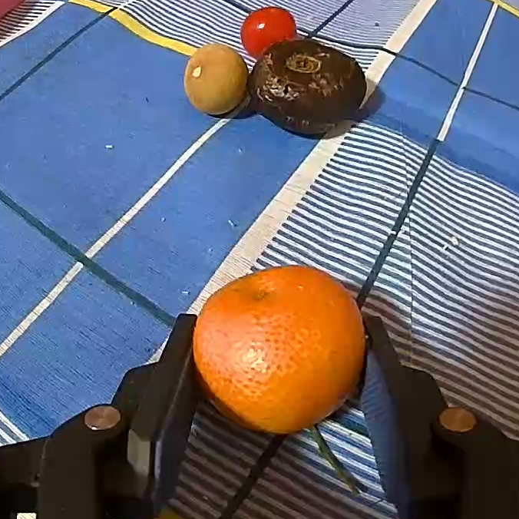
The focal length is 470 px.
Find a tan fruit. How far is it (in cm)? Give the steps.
Pixel: (216, 77)
Endpoints: (182, 77), (246, 82)
Size in pixels = sqrt((246 - 182)^2 + (82 - 77)^2) = 64 px
Real size: about 2.4 cm
Depth = focal length * real size / size in pixels = 470 * 2.4 / 64 = 17.6 cm
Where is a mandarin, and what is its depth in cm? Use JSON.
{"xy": [278, 346], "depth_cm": 9.3}
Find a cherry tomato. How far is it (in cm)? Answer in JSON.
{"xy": [267, 30], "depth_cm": 19.4}
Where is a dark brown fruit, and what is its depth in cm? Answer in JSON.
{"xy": [307, 86], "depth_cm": 16.7}
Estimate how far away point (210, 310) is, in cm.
10.3
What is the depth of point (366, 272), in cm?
13.9
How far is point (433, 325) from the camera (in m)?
0.128
